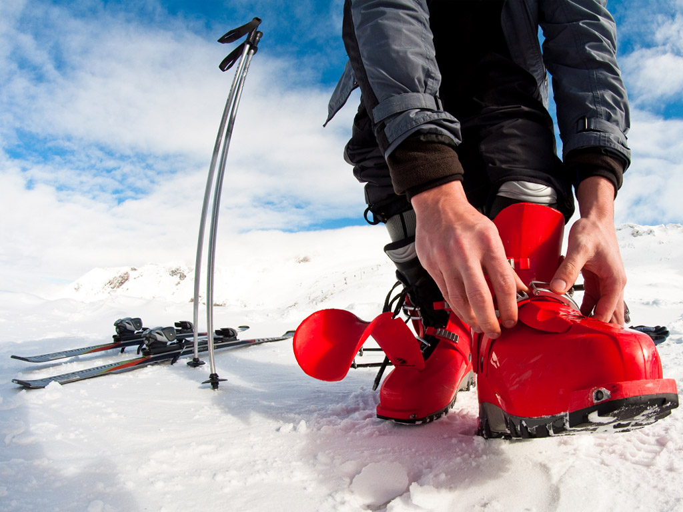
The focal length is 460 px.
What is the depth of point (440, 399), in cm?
86.8
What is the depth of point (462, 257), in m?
0.652
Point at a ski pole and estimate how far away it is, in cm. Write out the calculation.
Pixel: (223, 127)
Edge pixels: (207, 381), (243, 26)
Apparent size = sqrt((243 - 207)**2 + (381 - 26)**2) = 357 px
Physical size ~ 107.1 cm
Distance = focal length * physical size / apparent size = 460 * 107.1 / 357 = 138.0 cm
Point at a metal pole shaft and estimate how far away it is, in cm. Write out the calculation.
Pixel: (217, 207)
Edge pixels: (211, 385), (258, 33)
Apparent size = sqrt((258 - 211)**2 + (385 - 33)**2) = 355 px
Physical size ~ 104.1 cm
Distance = focal length * physical size / apparent size = 460 * 104.1 / 355 = 134.9 cm
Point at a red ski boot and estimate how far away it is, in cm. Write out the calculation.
Pixel: (562, 353)
Edge pixels: (494, 220), (601, 431)
Apparent size = sqrt((601 - 494)**2 + (431 - 220)**2) = 237 px
Physical size ~ 33.5 cm
Distance = focal length * physical size / apparent size = 460 * 33.5 / 237 = 65.0 cm
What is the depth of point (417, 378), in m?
0.894
